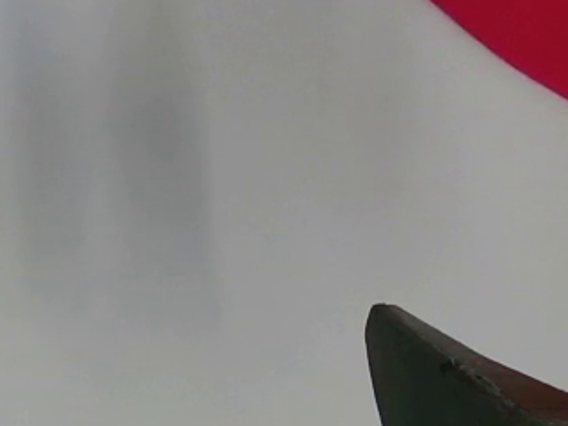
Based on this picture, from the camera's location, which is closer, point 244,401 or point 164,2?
point 164,2

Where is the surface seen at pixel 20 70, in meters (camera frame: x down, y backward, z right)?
(-0.054, -0.253, -0.099)

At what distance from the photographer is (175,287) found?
0.27m

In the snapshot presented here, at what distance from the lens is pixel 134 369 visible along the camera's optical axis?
10.71 inches

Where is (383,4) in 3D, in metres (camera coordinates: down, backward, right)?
(-0.074, -0.257, 0.034)

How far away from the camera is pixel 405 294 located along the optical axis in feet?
0.89

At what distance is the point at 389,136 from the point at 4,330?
168mm

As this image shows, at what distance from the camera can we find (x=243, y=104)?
0.26 m

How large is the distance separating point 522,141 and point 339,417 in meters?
0.12

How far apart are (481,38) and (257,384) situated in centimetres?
15.1

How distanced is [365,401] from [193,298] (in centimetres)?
7.9

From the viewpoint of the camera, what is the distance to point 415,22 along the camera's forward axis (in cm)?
25.8

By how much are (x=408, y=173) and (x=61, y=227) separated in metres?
0.13

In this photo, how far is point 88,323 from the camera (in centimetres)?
26.8

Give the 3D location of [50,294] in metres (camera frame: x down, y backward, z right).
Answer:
(0.033, -0.266, -0.093)

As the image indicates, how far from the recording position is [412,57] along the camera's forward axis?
10.23 inches

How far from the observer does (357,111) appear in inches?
10.30

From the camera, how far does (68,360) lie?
0.27m

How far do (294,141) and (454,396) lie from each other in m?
0.17

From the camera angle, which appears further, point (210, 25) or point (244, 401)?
point (244, 401)
